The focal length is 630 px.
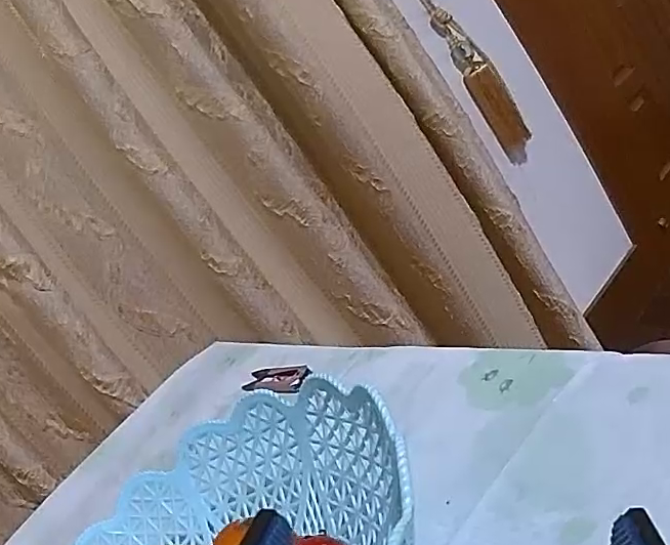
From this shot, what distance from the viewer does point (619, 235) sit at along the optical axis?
4.851ft

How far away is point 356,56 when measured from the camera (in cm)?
94.3

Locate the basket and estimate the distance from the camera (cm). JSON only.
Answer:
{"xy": [341, 451], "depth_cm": 23.6}

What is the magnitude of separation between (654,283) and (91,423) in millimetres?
1407

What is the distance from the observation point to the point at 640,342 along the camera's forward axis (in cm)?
142.1

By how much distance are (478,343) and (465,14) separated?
0.737 metres

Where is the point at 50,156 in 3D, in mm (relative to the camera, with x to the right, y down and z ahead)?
(-412, -176, 834)

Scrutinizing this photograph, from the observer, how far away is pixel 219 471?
0.924 ft

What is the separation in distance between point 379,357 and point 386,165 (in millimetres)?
629

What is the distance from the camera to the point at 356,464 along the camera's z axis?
0.229 meters

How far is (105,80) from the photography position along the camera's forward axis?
80.4 cm

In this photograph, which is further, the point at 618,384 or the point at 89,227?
the point at 89,227

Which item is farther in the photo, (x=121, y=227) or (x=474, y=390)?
(x=121, y=227)

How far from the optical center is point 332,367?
397mm

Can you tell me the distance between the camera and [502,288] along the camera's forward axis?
1032mm

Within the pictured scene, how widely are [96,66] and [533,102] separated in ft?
3.139

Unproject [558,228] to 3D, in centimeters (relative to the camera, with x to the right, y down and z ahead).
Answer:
(50.2, -10.7, 136.4)

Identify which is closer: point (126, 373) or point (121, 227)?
point (126, 373)
